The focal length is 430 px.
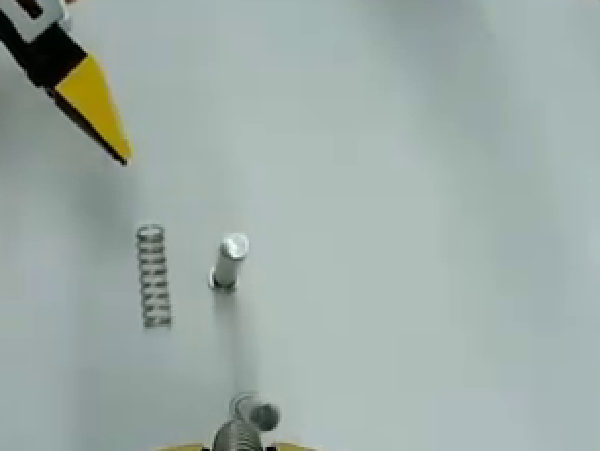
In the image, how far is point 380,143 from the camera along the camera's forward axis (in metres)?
0.284

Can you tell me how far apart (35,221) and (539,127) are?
1.309ft

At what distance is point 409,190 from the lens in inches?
10.82

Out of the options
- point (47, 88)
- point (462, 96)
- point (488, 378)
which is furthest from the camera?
point (462, 96)

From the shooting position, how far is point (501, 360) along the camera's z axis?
0.812ft

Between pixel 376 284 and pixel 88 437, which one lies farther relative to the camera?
pixel 376 284

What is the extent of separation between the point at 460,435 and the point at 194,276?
180 mm

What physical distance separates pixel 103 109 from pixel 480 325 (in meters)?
0.241

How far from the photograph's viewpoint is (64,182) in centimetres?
22.1

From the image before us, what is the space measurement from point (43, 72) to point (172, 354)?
145 millimetres

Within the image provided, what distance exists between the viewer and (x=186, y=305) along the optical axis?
213mm

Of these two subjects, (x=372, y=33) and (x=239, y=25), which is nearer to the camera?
(x=239, y=25)

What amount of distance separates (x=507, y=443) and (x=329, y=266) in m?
0.164

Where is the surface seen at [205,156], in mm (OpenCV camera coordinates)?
(-55, -41, 248)

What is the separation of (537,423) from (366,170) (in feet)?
0.674

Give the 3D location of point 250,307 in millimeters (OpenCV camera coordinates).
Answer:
(-25, 42, 221)

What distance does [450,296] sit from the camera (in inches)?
9.99

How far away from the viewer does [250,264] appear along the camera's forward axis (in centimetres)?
23.0

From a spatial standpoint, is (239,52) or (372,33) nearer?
(239,52)

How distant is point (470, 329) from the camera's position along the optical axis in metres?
0.249

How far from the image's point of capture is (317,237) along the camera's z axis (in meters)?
0.245

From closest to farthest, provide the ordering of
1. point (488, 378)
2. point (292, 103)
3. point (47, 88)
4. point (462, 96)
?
point (47, 88) → point (488, 378) → point (292, 103) → point (462, 96)

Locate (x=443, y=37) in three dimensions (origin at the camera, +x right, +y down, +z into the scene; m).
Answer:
(0.136, -0.169, 0.354)
